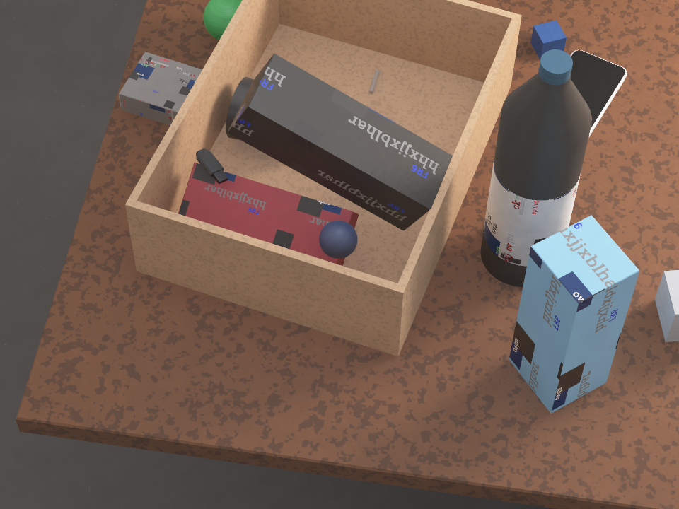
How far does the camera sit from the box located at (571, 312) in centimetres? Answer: 143 cm
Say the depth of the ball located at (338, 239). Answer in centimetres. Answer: 158 cm
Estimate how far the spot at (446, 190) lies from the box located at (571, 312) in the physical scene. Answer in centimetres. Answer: 23 cm
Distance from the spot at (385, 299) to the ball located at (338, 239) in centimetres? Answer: 9 cm
